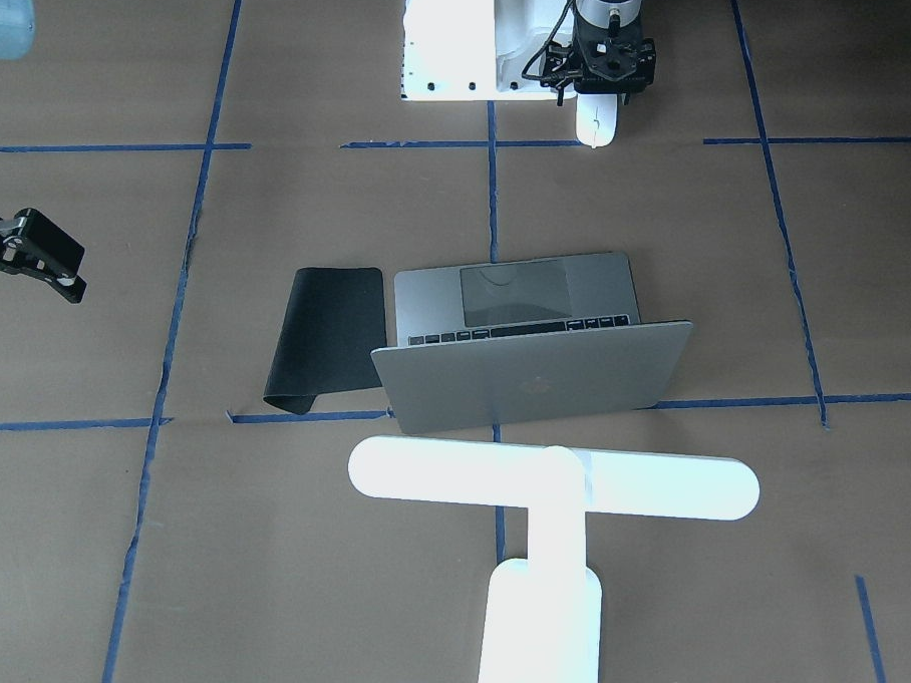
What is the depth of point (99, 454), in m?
0.79
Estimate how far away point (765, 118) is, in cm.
104.1
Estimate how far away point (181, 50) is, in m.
1.04
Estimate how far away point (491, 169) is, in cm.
97.5
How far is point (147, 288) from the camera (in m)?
0.88
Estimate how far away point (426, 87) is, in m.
1.01
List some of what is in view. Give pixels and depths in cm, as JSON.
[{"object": "grey laptop", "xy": [523, 344], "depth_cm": 65.3}]
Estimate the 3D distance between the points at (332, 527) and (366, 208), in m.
0.42
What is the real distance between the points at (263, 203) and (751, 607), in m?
0.79
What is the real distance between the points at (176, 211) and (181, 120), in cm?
15.6
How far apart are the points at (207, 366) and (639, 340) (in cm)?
53.2
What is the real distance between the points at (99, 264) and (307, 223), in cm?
26.2
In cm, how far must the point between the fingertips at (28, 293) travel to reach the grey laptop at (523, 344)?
43.7
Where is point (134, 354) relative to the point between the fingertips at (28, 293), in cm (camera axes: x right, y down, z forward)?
-4.8, 6.3, 23.9
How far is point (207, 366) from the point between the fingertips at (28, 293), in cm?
25.2
